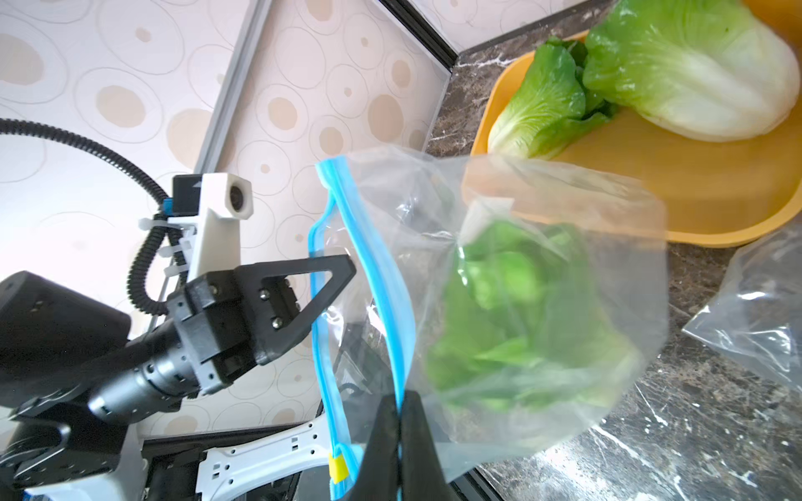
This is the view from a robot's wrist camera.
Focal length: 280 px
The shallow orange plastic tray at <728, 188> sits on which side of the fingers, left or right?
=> right
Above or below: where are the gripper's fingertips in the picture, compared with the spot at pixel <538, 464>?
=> above
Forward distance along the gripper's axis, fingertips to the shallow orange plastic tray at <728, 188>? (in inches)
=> 8.8
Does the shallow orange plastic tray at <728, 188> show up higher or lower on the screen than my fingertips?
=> higher
